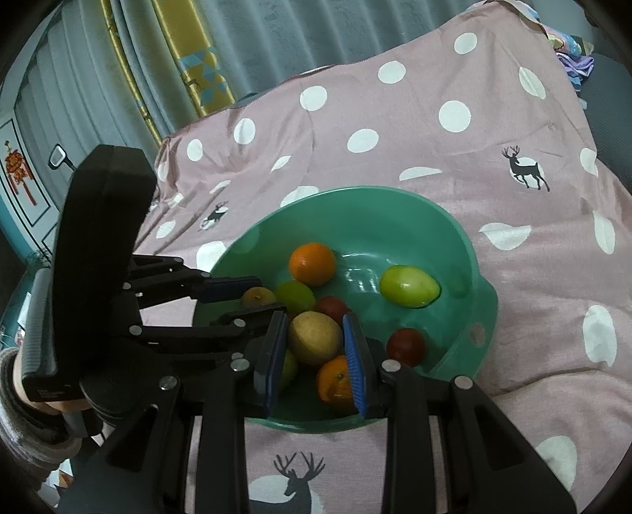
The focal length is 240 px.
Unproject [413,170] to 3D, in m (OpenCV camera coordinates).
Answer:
(0.155, -0.143, 0.352)

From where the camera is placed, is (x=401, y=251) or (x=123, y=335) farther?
(x=401, y=251)

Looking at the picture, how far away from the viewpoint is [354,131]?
473 millimetres

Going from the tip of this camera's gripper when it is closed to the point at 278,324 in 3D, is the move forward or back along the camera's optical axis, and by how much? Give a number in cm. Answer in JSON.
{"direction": "back", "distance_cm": 2.3}

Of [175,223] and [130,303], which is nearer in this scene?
[130,303]

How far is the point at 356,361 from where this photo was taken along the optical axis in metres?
0.085

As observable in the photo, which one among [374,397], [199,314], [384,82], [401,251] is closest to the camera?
[374,397]

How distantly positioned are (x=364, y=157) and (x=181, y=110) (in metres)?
1.021

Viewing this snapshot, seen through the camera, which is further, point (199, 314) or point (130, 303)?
point (199, 314)

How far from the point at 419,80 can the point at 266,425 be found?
59.1 centimetres

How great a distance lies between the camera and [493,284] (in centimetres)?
18.0

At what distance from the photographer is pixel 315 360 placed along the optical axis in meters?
0.110

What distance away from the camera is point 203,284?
0.157 m

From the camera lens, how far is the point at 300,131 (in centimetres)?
52.6

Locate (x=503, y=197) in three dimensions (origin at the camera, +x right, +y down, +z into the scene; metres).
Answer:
(0.252, -0.084, 0.251)

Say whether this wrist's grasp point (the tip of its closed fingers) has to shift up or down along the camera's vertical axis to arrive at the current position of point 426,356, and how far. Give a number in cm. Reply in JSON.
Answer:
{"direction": "down", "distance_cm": 3.5}

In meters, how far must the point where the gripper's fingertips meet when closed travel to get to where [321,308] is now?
0.072

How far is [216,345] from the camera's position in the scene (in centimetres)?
11.5

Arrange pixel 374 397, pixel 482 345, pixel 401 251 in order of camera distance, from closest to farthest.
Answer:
pixel 374 397
pixel 482 345
pixel 401 251

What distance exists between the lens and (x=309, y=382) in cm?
17.3

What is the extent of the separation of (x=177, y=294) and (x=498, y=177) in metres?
0.431

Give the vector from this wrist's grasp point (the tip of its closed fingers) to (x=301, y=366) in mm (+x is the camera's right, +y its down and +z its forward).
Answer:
(-14, 49, 50)

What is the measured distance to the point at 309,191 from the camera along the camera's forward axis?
40.9 centimetres

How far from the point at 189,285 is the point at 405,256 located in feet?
0.603

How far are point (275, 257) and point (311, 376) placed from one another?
0.125 meters

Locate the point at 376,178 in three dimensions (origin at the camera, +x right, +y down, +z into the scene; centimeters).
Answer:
(9.4, -12.8, 36.7)

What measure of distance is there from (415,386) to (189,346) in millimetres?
105
